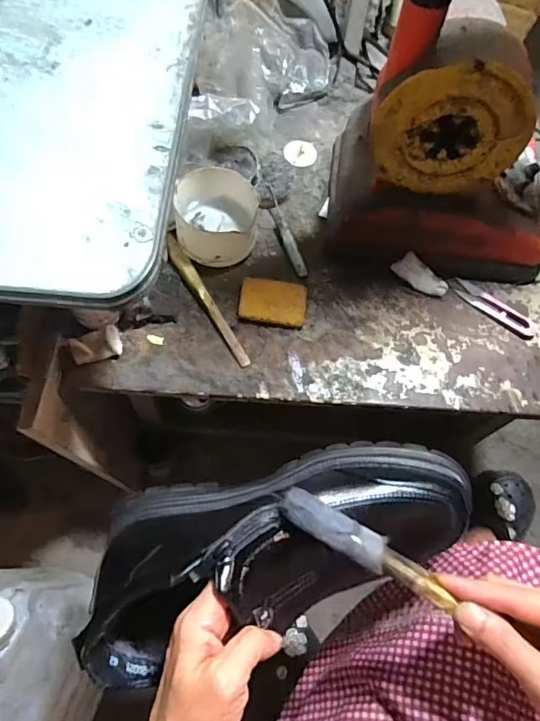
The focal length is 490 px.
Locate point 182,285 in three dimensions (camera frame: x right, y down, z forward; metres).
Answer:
(-0.096, -0.082, 0.537)

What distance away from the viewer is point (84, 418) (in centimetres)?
58.4

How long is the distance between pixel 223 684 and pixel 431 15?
0.458 m

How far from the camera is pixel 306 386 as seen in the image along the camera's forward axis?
1.647ft

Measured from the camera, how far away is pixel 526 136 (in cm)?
40.9

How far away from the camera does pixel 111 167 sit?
36.0cm

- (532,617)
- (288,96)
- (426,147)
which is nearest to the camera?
(532,617)

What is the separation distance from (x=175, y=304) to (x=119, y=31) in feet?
0.808

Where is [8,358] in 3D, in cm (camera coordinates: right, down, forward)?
(-23.4, -0.2, 43.9)

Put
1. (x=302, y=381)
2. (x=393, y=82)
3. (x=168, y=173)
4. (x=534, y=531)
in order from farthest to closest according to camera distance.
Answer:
(x=534, y=531) > (x=302, y=381) > (x=393, y=82) > (x=168, y=173)

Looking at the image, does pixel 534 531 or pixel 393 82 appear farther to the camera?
pixel 534 531

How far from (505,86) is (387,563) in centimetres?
36.1

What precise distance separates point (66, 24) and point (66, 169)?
6.41 inches

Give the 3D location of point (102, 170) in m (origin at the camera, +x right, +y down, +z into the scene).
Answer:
(-0.123, -0.139, 0.359)

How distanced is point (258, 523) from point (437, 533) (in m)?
0.155

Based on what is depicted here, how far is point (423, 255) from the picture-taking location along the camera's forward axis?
54.2 centimetres

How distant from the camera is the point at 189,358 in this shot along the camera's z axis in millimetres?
506

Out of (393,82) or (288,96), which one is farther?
(288,96)

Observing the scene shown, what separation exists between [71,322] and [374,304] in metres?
0.327

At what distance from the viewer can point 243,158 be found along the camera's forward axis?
580mm

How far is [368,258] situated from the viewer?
1.793ft

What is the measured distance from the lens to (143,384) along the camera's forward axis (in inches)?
19.43

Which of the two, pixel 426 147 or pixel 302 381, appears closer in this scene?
pixel 426 147
